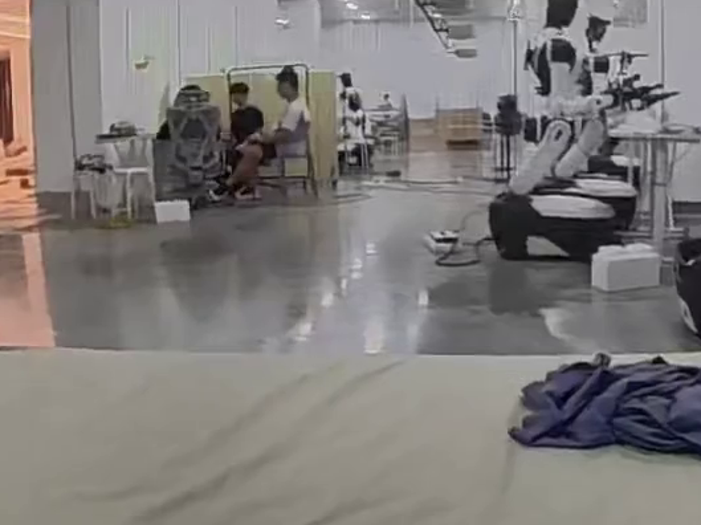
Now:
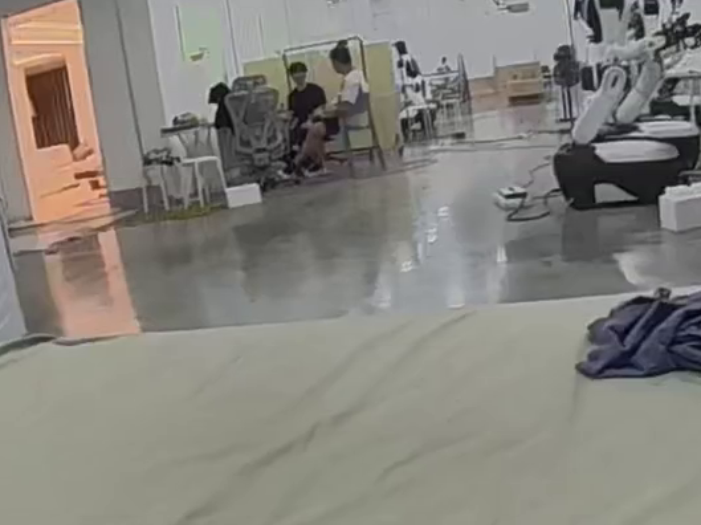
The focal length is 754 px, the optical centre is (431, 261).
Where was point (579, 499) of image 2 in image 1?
out of view
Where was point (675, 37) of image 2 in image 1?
[622, 97]
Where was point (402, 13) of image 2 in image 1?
[350, 46]
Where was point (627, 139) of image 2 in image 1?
[563, 194]
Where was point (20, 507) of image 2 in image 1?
out of view
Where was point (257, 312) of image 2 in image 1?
[174, 333]
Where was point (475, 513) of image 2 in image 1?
out of view
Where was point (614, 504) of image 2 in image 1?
out of view
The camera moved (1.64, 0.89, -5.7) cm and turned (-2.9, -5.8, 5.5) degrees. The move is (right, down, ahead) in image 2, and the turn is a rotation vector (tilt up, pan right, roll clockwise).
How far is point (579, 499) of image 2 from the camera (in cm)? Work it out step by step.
In image 1: out of view, so can't triangulate
Depth by eye ~ 61.5 cm
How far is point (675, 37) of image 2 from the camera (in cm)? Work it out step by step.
In image 1: (622, 97)
Lens distortion: too large to triangulate
Depth by eye ~ 401.7 cm
